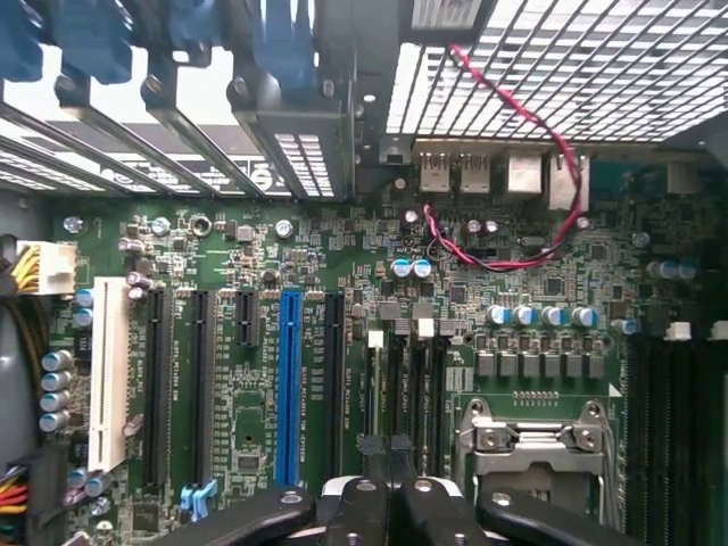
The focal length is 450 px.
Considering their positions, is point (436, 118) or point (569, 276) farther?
point (569, 276)

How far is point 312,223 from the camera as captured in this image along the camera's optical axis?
215mm

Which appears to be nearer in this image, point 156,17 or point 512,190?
point 156,17

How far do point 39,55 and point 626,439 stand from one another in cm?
26.3

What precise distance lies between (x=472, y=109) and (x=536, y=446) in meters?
0.152

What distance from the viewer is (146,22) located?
9.8cm

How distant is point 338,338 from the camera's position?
20.8cm

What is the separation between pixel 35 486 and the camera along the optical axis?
18.9 cm

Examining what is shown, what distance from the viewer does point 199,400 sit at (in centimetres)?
20.3

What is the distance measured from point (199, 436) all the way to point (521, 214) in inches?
7.22

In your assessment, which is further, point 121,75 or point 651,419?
point 651,419

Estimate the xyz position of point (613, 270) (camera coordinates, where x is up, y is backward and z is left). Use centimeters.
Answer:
(0.4, -21.6, -12.2)

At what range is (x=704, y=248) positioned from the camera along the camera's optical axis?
0.216 metres

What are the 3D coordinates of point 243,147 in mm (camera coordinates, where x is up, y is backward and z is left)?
(41, -138, 37)

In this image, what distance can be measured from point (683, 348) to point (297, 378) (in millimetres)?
183

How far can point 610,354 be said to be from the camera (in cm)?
21.4

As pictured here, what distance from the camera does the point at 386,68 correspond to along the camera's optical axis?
0.401 ft

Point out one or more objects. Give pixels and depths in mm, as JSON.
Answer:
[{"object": "motherboard", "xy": [340, 341], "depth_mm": 208}]
